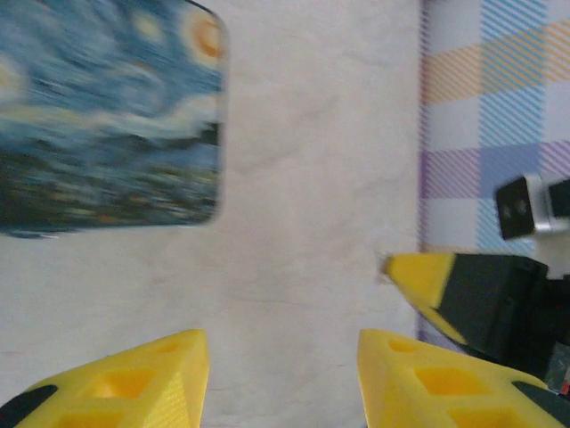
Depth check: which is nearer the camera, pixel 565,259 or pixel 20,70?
Pixel 20,70.
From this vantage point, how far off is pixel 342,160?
0.436 m.
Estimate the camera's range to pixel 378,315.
0.518 m.
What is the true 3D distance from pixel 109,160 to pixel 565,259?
0.269 m.
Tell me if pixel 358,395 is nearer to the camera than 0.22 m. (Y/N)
N.
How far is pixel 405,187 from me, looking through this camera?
0.566 m.
